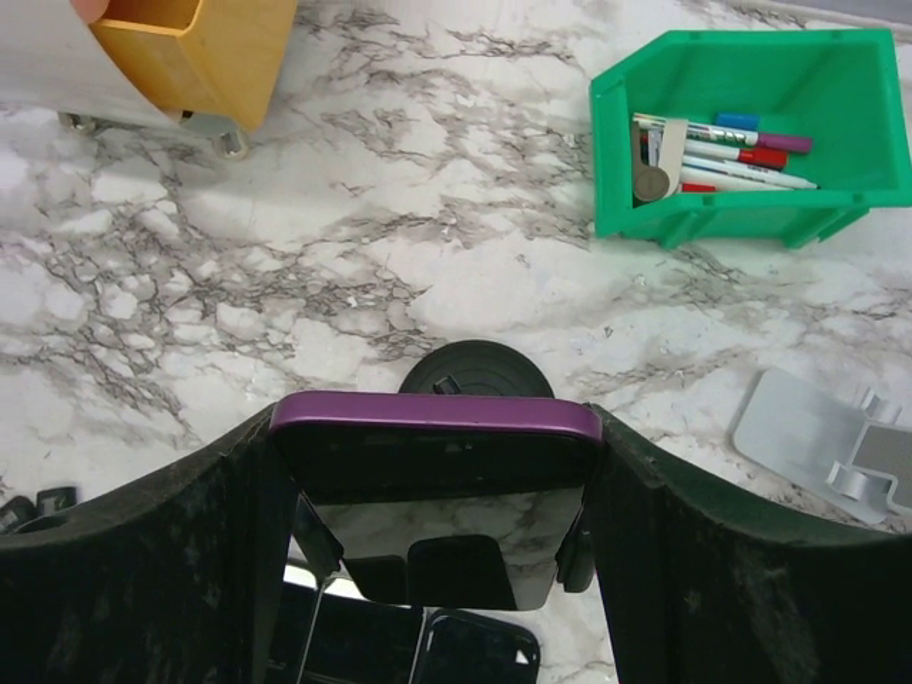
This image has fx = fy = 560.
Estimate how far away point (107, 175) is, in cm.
43.0
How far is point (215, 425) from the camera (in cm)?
39.4
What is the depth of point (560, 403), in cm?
11.9
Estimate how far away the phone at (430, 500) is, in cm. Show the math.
True size ~ 6.8 cm
Edge pixels: (305, 496), (580, 505)
Size in the image = sqrt((580 - 305)**2 + (505 - 496)**2) = 275 px
Distance from the camera = focal length * true size / size in the image = 560 * 6.8 / 275 = 13.8 cm
